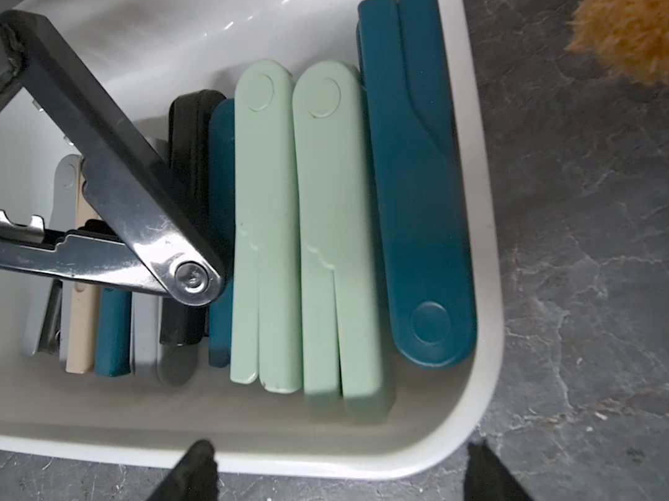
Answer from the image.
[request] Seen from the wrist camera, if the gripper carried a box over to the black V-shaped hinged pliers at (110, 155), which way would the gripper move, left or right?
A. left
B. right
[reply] A. left
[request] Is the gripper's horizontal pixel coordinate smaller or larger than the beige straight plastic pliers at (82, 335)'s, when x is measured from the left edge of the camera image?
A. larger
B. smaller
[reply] A. larger
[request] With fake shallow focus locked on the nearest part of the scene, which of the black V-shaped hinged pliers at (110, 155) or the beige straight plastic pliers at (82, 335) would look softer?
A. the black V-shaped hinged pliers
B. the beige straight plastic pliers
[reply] B. the beige straight plastic pliers
